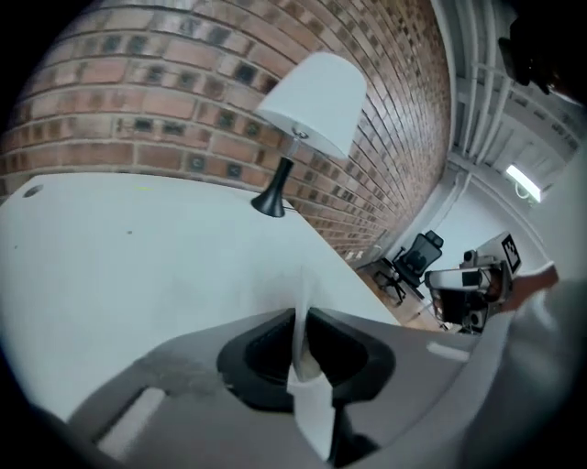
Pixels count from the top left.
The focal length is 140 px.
depth reading for the spot at (x=337, y=187): 60 cm.
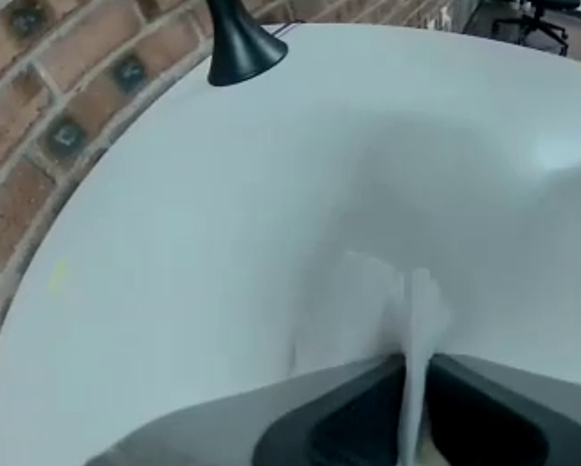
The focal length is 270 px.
depth reading for the spot at (x=407, y=189): 15 cm.
